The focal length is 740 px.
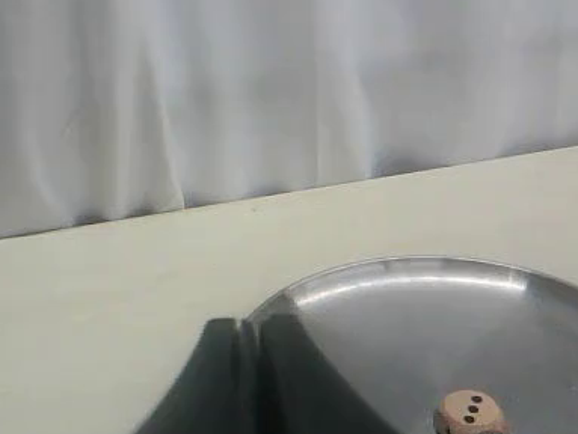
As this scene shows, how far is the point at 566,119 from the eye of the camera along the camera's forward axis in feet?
2.51

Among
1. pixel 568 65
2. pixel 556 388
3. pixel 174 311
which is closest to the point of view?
pixel 556 388

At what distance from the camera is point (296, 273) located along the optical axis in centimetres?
57.3

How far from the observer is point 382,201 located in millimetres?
682

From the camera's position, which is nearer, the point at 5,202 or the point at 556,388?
the point at 556,388

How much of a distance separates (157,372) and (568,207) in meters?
0.39

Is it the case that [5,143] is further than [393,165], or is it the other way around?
[393,165]

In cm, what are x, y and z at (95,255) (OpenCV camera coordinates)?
(-16.4, 3.3, 62.5)

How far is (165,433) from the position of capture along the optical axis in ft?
0.26

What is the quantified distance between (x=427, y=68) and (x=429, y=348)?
327mm

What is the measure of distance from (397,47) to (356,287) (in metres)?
0.26

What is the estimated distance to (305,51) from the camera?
2.164 ft

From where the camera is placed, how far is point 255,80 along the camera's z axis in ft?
2.17

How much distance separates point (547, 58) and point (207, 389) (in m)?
0.70

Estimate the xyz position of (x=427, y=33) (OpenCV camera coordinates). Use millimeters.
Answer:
(126, -168, 685)

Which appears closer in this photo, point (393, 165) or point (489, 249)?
point (489, 249)

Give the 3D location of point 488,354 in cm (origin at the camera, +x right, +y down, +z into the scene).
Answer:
(12.0, 8.3, 45.8)

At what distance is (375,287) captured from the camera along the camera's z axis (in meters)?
0.53

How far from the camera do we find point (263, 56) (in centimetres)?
65.4

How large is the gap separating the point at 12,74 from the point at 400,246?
348 mm

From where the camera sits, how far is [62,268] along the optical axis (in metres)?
0.61

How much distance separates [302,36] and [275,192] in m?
0.15

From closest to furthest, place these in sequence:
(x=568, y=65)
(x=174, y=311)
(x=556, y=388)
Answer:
1. (x=556, y=388)
2. (x=174, y=311)
3. (x=568, y=65)
